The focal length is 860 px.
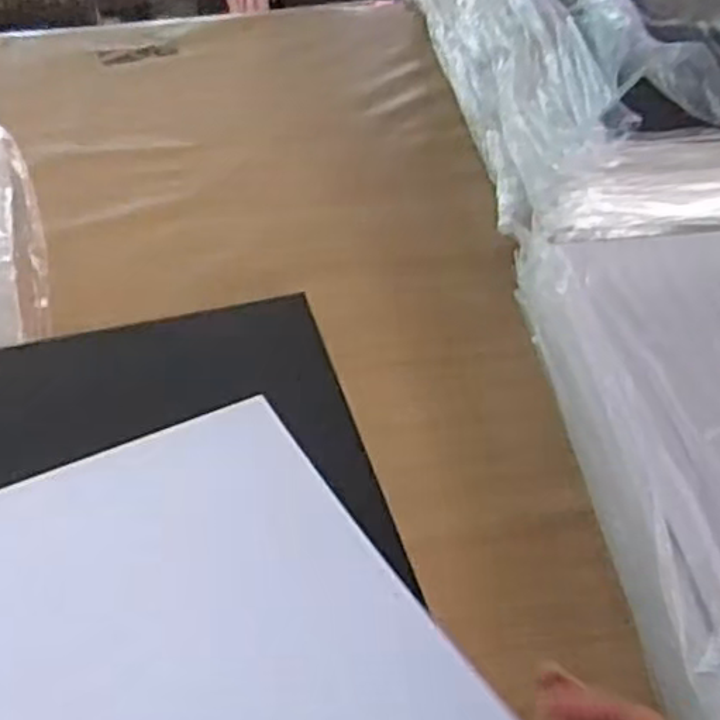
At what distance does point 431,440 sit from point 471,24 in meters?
0.424

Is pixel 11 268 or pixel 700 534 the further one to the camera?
pixel 11 268

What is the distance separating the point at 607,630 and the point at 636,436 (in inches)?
4.52

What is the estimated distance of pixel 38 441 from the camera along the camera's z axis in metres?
0.567

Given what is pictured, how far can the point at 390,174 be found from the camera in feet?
2.480

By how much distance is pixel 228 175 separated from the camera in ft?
2.517

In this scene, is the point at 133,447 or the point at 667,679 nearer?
the point at 667,679

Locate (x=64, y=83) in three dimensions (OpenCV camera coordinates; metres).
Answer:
(-0.309, -0.288, 0.862)

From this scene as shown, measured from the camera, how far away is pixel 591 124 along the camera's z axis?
593 millimetres

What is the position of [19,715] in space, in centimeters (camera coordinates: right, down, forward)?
(-16.4, 17.0, 40.2)

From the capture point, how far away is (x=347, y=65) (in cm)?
89.5

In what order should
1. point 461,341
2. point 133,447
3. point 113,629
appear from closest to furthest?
1. point 113,629
2. point 133,447
3. point 461,341

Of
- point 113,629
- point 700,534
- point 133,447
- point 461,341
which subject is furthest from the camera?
point 461,341

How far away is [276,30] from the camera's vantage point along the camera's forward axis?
930mm

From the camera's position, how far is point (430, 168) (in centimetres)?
77.0

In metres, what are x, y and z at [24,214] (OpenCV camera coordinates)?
(-0.291, -0.126, 0.717)

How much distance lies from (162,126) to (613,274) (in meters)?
0.452

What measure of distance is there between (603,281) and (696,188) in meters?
0.096

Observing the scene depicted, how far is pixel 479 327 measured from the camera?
637mm

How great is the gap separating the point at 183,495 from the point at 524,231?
331 millimetres

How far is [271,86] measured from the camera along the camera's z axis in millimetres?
862

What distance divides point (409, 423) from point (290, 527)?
5.21 inches

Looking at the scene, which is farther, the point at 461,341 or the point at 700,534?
the point at 461,341
